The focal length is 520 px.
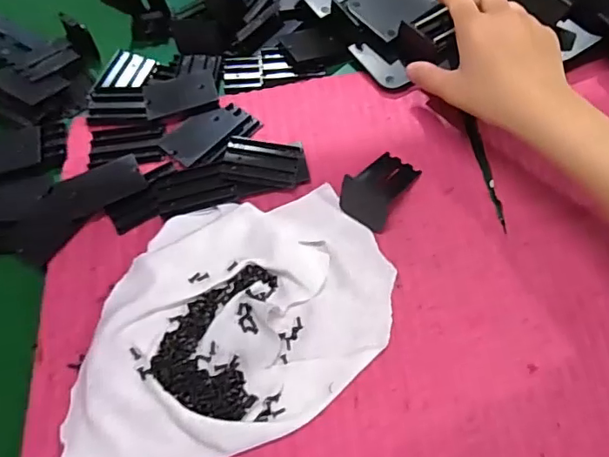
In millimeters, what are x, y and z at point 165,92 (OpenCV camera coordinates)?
(-107, -111, 439)

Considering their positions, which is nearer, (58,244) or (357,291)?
(357,291)

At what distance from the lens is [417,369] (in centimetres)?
33.4

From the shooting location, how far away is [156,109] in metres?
0.434

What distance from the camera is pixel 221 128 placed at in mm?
425

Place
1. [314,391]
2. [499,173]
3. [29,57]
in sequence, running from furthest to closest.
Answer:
[29,57] → [499,173] → [314,391]

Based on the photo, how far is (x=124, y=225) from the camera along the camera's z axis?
15.96 inches

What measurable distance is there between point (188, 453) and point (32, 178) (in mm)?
235

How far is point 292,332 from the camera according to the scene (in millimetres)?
355

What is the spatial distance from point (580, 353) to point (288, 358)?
0.621 ft

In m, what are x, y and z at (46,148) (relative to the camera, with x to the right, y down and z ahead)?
(-0.191, -0.065, 0.443)

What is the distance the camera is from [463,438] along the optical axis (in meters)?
0.314

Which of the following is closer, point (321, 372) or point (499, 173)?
point (321, 372)

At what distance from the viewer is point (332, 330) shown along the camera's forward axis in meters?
0.353

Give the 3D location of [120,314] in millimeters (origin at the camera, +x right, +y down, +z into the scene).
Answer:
(-110, 51, 368)

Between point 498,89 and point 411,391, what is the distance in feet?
0.668

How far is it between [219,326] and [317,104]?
0.191 meters

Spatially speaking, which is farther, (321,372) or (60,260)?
(60,260)

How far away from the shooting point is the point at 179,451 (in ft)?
1.109

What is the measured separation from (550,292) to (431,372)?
0.099 metres

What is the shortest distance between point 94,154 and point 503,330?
1.087 ft

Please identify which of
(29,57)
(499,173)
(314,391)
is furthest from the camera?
(29,57)

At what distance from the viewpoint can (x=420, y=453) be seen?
12.43 inches
